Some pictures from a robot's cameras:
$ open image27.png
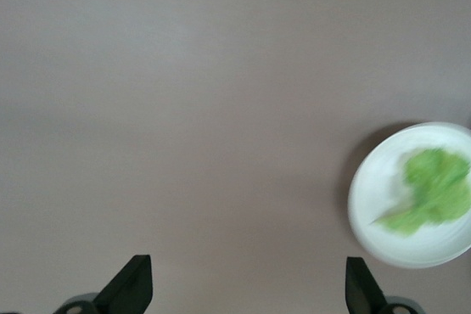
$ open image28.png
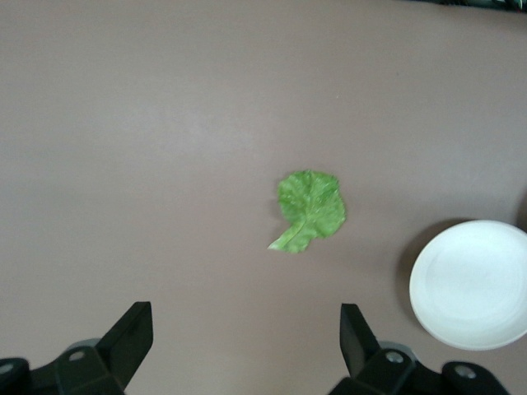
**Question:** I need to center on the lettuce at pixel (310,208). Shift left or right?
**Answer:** right

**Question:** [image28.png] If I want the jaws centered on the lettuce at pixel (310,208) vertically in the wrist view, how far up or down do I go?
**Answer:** up 13 millimeters

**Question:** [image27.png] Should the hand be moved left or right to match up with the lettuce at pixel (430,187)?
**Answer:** right

